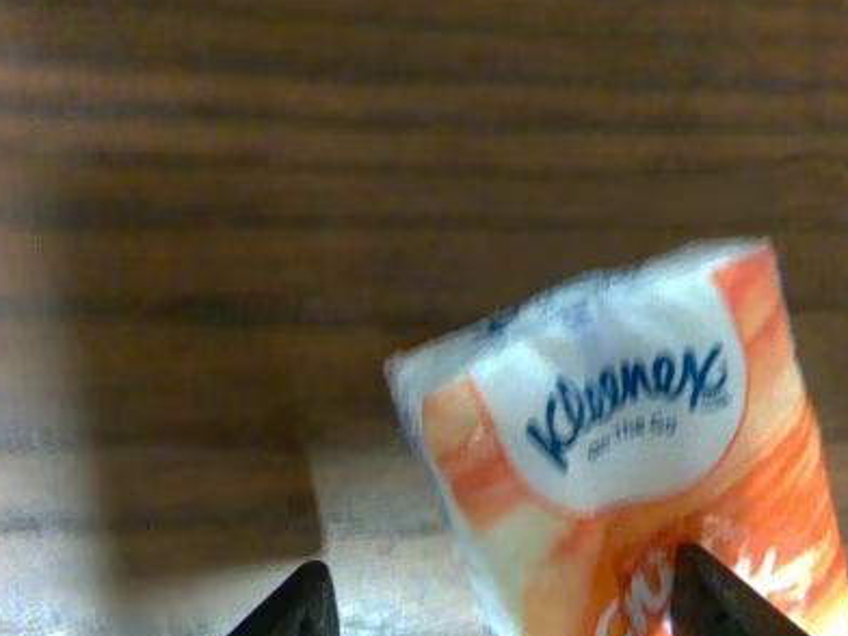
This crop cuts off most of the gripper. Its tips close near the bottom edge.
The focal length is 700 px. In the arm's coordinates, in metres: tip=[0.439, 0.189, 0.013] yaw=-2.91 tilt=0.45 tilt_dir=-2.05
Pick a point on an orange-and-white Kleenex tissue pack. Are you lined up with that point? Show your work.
Orange-and-white Kleenex tissue pack: pixel (606, 409)
Where the gripper would land: (485, 620)
Gap right in the image ≈ 0.012 m
Gap up in the image ≈ 0.029 m
Image right, in the arm's axes = (cos(yaw), sin(yaw)) = (cos(-2.91), sin(-2.91)) = (-0.973, -0.230)
Image up, in the arm's axes = (-sin(yaw), cos(yaw)) = (0.230, -0.973)
Move = gap right × image right + gap up × image up = 0.012 × (-0.973, -0.230) + 0.029 × (0.230, -0.973) = (-0.005, -0.031) m
New position = tip + move = (0.439, 0.189) + (-0.005, -0.031) = (0.434, 0.158) m
Distance to move = √((-0.005)² + (-0.031)²) = 0.031 m
Lined up (within 0.02 m)? 0.031 ≥ 0.02, so no
